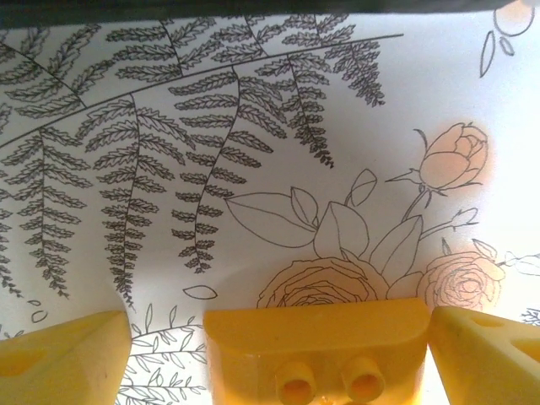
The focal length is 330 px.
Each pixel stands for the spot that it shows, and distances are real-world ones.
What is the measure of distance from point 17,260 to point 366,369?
9.4 centimetres

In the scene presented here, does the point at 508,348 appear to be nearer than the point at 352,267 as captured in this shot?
Yes

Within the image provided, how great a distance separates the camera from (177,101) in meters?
0.079

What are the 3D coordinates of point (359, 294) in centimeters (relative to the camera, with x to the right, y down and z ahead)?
(2.5, 2.6, 9.5)

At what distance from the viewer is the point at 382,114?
8.2 cm

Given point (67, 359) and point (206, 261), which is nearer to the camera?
point (67, 359)

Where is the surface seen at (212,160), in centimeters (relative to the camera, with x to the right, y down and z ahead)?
(-1.5, -1.1, 8.3)

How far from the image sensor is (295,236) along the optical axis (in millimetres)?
90

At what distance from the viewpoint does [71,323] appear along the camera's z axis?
0.082 m

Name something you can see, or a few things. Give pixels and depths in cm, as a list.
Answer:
- yellow-orange brick (325, 346): 7.6 cm

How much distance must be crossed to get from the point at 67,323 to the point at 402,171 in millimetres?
94

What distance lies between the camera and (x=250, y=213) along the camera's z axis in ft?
0.286

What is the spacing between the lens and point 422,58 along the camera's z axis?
3.11 inches

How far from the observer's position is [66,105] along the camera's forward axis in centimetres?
7.8

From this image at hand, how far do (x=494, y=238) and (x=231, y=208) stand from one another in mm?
75

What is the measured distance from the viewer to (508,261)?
0.310 ft

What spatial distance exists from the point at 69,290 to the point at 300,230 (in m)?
0.067
